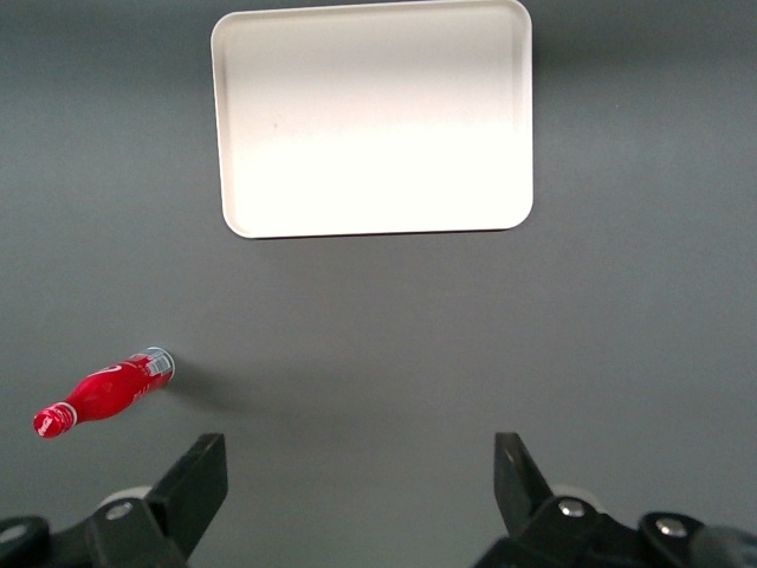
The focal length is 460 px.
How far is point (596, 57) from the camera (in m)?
0.53
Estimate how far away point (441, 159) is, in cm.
55.3
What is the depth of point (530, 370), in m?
0.58
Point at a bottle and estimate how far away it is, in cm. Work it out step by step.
Position in the image: (122, 383)
Endpoints: (34, 428), (172, 359)
Size in the image = √((172 − 34)² + (428 − 359)²) = 154 px
Real size ≈ 18.0 cm
Distance from the camera = focal length × real size / size in the image = 460 × 18.0 / 154 = 53.8 cm
